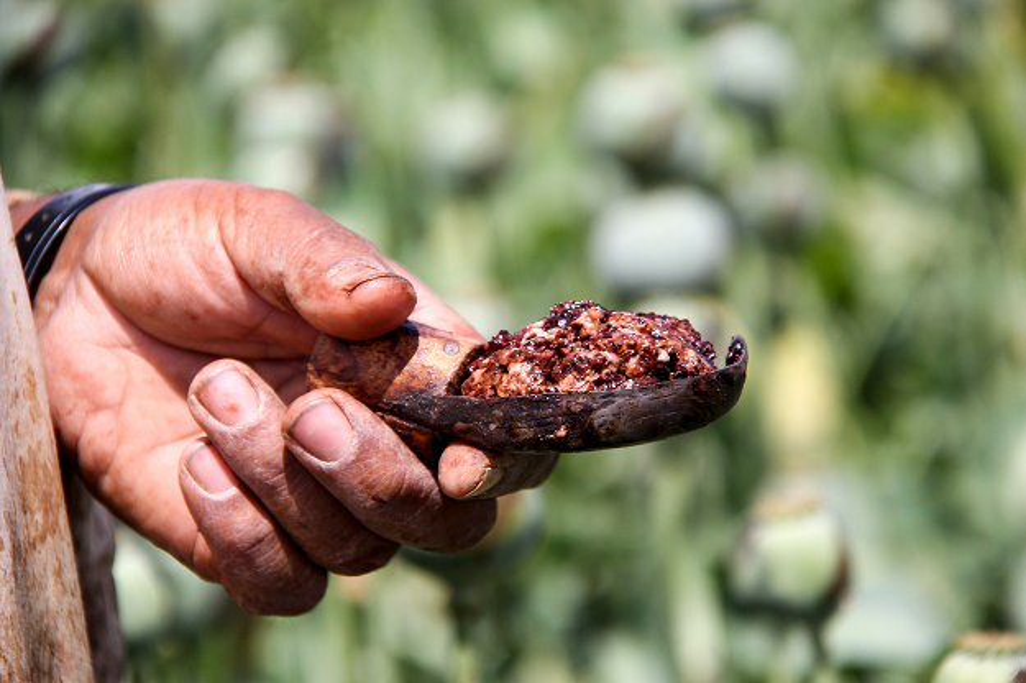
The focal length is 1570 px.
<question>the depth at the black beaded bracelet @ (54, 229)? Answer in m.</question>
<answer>0.489m</answer>
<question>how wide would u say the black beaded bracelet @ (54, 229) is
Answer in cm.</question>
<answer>1.2cm</answer>
